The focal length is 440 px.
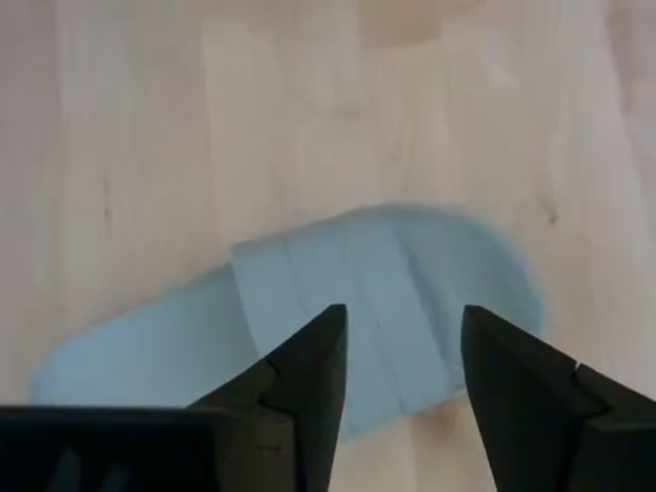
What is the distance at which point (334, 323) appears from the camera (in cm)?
9.3

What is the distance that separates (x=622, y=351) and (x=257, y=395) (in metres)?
0.23

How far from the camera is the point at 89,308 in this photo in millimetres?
262

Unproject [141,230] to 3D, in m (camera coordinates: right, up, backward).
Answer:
(-0.108, 0.009, -0.264)

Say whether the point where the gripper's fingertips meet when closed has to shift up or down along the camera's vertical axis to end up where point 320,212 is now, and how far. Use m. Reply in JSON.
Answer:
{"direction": "up", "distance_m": 0.039}

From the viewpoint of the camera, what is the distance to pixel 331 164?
0.25 meters

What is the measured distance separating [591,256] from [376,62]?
0.531ft

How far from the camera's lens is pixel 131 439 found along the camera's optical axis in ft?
0.12

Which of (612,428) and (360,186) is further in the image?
(360,186)

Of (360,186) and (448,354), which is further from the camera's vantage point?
(360,186)

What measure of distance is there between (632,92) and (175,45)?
0.27 metres

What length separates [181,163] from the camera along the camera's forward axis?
0.874 ft

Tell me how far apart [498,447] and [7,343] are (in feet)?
0.94

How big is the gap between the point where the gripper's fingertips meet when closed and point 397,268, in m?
0.10

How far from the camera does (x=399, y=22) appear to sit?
0.26 meters

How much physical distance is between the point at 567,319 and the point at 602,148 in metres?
0.10

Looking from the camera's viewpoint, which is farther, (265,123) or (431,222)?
(265,123)

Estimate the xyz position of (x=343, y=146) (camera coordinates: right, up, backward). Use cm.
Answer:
(0.9, 5.6, -25.3)

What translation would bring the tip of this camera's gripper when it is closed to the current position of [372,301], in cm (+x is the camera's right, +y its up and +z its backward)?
(0.3, -0.5, -9.3)

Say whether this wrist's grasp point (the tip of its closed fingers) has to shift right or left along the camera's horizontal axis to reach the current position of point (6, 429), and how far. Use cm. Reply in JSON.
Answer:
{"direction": "left", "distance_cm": 4.3}

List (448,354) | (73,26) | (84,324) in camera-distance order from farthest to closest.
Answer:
(73,26)
(84,324)
(448,354)

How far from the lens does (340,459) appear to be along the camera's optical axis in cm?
22.9

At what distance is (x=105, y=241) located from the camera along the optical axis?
266 mm

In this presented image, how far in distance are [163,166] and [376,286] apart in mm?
151

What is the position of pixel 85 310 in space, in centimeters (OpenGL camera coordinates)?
(-13.8, -3.7, -26.2)

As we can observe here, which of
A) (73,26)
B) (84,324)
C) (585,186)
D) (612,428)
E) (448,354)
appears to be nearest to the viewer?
(612,428)

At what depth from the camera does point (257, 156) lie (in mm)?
260
